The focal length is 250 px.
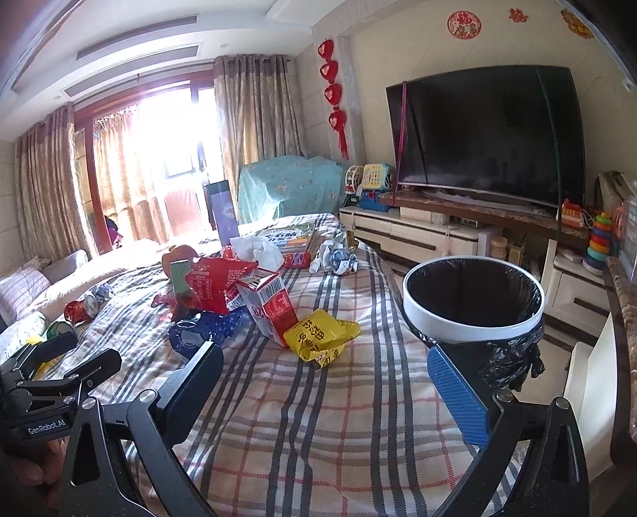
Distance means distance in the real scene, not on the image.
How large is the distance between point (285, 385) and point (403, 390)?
11.0cm

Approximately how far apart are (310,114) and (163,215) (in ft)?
8.48

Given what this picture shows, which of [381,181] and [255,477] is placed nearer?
[255,477]

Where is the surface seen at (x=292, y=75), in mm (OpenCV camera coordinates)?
(-380, -2377, 2210)

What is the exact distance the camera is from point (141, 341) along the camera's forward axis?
0.950 ft

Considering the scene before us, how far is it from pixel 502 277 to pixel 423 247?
1044 millimetres

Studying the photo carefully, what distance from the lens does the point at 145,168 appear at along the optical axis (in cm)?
269.1

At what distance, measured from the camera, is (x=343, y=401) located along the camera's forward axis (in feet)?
0.63

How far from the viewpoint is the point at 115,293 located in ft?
1.47

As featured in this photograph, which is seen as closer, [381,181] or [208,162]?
[381,181]

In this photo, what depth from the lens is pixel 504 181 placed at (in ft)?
3.01

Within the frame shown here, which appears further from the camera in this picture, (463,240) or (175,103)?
(175,103)

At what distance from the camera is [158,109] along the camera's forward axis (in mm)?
2044

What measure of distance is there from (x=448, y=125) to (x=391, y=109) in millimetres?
426

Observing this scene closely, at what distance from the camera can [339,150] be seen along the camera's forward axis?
80.15 inches

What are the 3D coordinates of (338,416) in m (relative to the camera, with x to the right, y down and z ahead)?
(0.012, 0.119, 0.179)

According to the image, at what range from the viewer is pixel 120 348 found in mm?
272

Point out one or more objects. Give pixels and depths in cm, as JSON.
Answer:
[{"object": "crumpled yellow packet", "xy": [319, 336], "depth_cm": 22.5}, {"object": "white-rimmed trash bin", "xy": [474, 330], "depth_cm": 20.0}, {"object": "dark television", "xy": [482, 135], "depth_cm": 91.3}]
